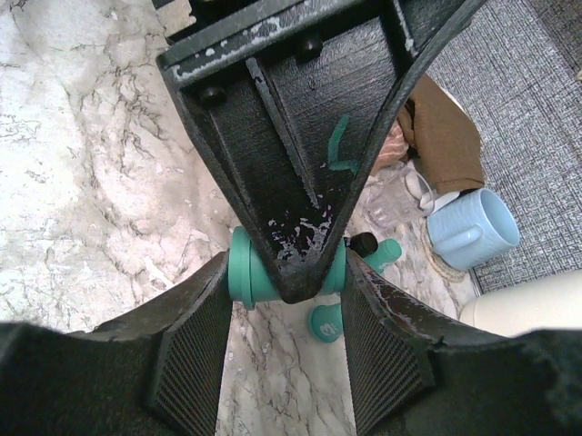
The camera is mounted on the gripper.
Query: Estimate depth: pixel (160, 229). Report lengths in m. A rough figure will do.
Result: 0.30m.
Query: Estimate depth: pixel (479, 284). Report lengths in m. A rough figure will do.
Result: 0.60m.
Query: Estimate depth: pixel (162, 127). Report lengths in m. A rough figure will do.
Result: 0.34m.
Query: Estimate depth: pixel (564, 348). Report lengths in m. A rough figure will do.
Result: 0.03m.
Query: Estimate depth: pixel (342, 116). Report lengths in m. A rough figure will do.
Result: 0.10m.
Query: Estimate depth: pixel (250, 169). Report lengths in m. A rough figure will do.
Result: 0.11m.
